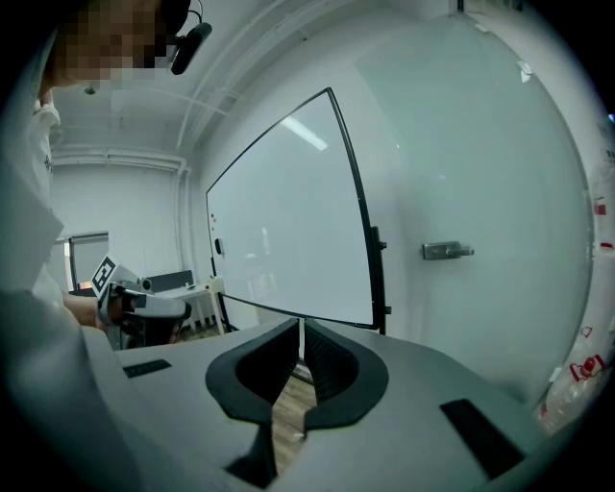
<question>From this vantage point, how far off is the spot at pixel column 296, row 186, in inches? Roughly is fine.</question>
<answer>21 inches</answer>
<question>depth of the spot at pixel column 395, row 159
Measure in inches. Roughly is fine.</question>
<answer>23 inches</answer>
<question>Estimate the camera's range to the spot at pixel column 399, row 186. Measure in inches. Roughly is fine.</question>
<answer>24 inches</answer>
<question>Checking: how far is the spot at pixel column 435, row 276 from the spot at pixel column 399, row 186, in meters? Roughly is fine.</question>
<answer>0.46 meters</answer>
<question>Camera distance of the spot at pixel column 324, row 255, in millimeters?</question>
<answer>491 millimeters</answer>
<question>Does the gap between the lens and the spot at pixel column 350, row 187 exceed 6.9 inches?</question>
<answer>yes</answer>
